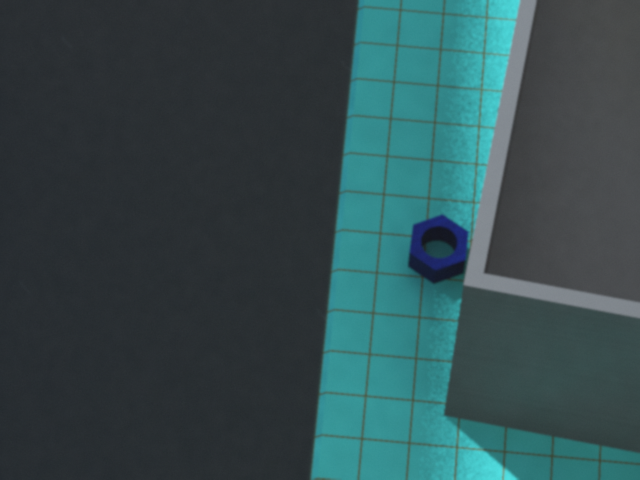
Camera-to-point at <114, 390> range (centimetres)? about 160.6 centimetres
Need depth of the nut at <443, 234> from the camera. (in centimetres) about 71.8 centimetres
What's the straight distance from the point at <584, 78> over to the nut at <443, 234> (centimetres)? about 7.0 centimetres
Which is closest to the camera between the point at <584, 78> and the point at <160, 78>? the point at <584, 78>
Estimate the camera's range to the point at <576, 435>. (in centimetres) about 68.8 centimetres
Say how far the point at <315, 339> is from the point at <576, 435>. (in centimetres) about 94.2 centimetres
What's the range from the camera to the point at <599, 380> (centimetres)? about 65.8 centimetres
